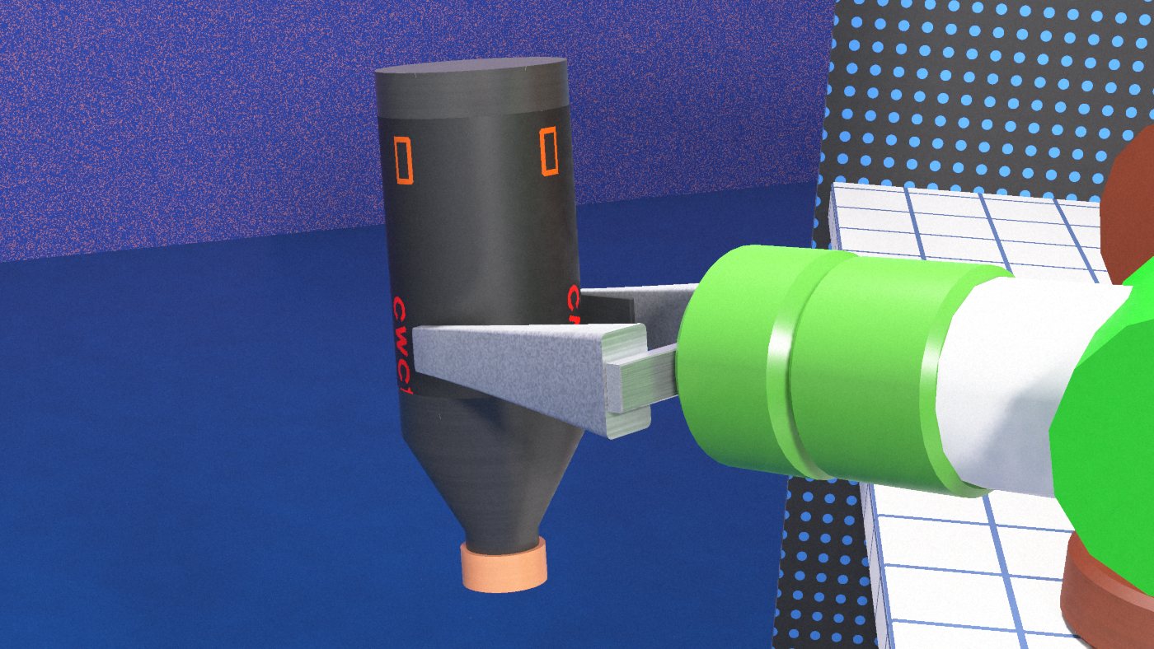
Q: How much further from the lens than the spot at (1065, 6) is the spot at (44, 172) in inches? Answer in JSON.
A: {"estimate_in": 75.0}
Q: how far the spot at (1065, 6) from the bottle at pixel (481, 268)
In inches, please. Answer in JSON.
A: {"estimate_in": 38.5}
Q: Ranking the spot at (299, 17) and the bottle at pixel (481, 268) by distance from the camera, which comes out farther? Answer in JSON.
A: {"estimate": "spot at (299, 17)"}
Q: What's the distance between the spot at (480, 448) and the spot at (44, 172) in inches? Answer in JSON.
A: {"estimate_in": 114.3}
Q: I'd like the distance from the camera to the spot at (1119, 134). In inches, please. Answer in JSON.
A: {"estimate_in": 62.7}
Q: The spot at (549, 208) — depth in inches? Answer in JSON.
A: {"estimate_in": 27.6}
